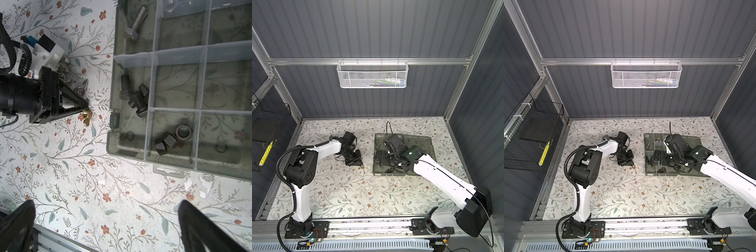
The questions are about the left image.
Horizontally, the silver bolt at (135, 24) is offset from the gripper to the right.
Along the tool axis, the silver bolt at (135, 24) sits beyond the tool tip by 235 mm.
